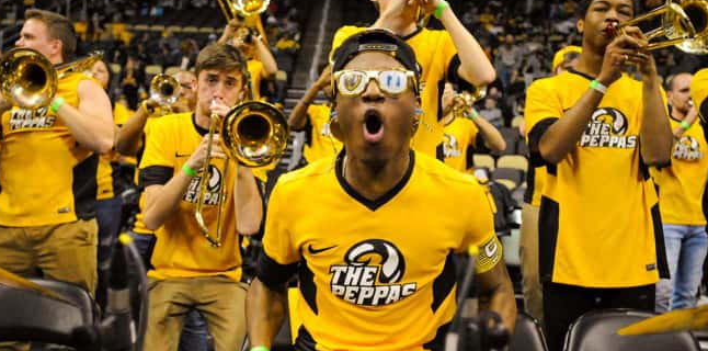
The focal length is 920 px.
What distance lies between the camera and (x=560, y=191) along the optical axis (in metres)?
3.72

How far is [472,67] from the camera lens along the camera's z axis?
369 centimetres

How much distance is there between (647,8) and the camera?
64.4 feet

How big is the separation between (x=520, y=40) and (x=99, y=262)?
46.7ft

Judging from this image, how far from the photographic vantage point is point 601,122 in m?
3.71

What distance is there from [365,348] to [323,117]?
287cm

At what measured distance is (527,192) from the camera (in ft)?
16.5

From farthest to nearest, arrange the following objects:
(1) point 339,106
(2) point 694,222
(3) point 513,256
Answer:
(3) point 513,256 → (2) point 694,222 → (1) point 339,106

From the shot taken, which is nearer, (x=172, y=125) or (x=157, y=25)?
(x=172, y=125)

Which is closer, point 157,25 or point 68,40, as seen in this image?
point 68,40

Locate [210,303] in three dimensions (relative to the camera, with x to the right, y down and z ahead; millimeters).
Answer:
(-595, 532, 3821)

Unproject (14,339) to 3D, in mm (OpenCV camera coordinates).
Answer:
(-1244, 601, 3334)

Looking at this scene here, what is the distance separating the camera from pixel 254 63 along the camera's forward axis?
6175 mm

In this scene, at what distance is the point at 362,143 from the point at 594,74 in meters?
1.61

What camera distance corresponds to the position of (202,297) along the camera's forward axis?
3810 millimetres

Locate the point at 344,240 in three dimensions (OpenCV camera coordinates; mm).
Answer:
(-27, 188, 2668)

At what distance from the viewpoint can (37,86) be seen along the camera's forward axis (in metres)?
4.17

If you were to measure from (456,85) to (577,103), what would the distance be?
63cm

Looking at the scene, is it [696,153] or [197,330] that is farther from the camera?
[696,153]

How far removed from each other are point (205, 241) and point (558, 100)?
5.17 feet

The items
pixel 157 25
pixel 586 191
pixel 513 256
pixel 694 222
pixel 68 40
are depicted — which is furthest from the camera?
pixel 157 25

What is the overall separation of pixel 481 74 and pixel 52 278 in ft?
6.45

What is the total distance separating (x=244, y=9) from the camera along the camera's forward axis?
20.3 feet
